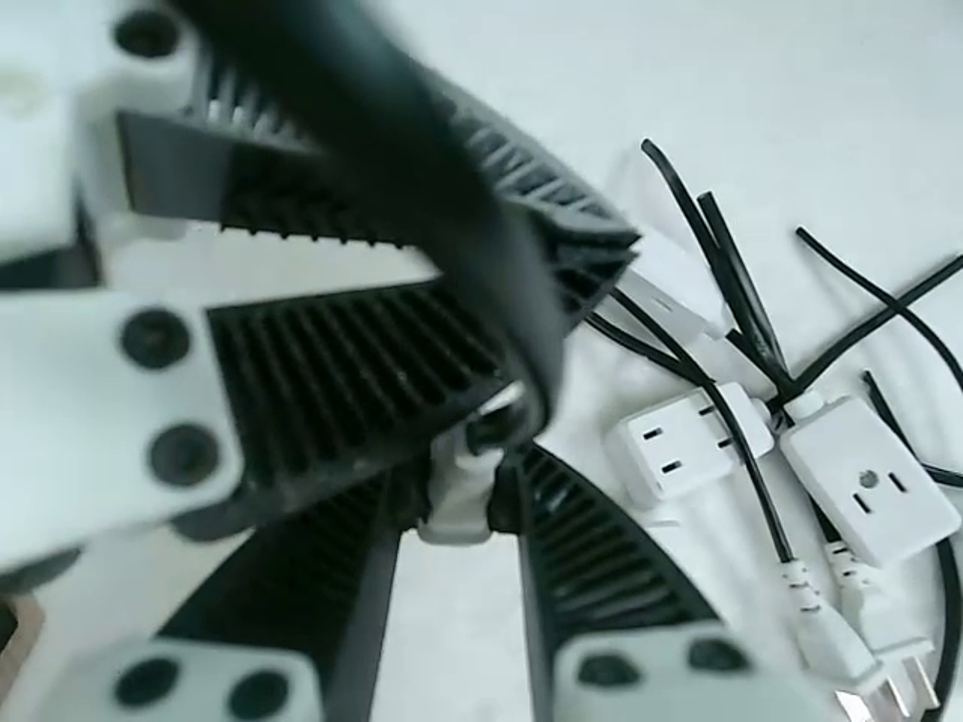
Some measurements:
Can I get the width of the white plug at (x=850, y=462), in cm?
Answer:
3.2 cm.
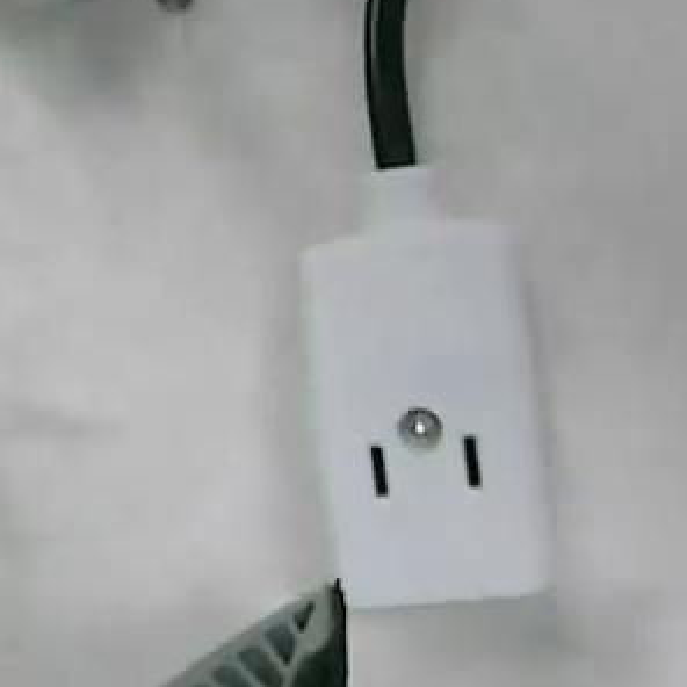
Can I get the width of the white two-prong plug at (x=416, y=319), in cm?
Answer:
3.1 cm.
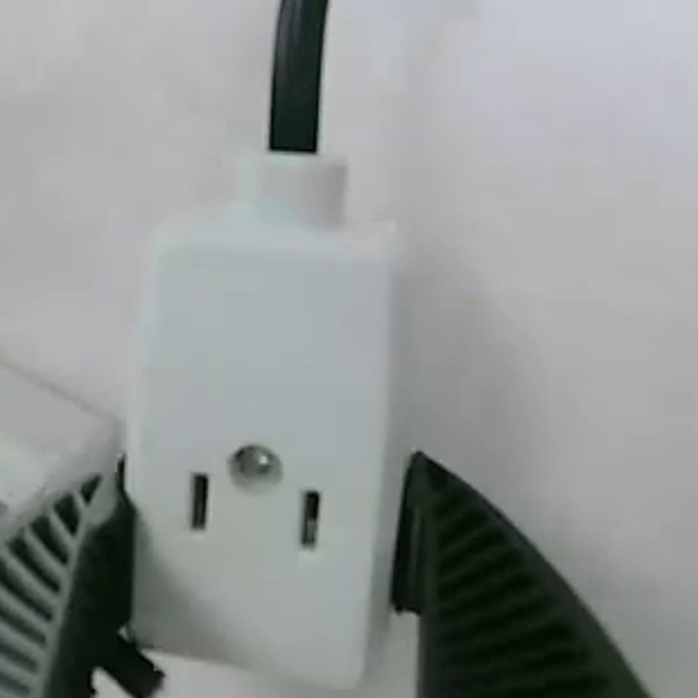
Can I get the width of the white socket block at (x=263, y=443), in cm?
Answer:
2.8 cm.
